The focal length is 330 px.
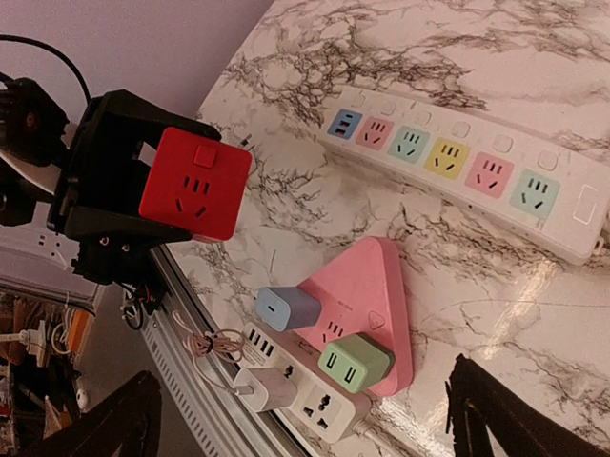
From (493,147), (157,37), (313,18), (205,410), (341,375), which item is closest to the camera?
(341,375)

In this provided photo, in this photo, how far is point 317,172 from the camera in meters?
0.391

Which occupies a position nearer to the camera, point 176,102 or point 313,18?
point 313,18

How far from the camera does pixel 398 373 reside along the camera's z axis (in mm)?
235

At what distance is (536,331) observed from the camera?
0.202 metres

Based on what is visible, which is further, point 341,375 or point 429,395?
point 429,395

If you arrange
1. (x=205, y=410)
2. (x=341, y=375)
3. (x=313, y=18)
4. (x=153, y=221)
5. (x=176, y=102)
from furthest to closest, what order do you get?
(x=176, y=102), (x=313, y=18), (x=205, y=410), (x=341, y=375), (x=153, y=221)

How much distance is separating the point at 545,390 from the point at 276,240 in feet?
1.070

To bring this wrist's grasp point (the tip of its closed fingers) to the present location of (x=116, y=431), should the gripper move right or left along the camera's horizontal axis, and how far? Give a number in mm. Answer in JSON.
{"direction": "left", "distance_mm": 47}

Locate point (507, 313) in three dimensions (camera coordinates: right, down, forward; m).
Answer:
(0.169, 0.070, 0.222)

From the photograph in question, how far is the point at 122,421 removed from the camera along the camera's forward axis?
0.067 m

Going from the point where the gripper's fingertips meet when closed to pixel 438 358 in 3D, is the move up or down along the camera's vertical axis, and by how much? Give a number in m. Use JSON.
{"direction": "down", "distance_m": 0.060}

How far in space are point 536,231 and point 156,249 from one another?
0.577 m

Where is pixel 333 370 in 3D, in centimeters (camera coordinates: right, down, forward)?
(2.6, 10.4, 22.1)

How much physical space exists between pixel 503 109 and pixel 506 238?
0.429ft

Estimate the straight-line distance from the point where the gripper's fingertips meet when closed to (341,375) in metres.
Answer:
0.137

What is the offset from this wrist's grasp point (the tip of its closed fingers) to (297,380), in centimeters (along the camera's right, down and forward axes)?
(-0.1, 9.4, 19.5)

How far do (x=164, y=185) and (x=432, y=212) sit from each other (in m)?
0.230

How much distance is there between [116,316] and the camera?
0.633 metres

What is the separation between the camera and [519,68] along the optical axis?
26.1 cm

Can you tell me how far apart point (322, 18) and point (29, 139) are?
0.509 meters

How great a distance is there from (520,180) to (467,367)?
19.6 centimetres

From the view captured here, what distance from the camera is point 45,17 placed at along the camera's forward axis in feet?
1.381

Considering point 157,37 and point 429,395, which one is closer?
point 429,395

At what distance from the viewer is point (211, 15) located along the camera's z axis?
2.088 feet

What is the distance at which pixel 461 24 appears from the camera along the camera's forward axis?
12.47 inches

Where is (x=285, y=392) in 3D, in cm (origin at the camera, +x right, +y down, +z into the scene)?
(-1.1, 15.1, 27.4)
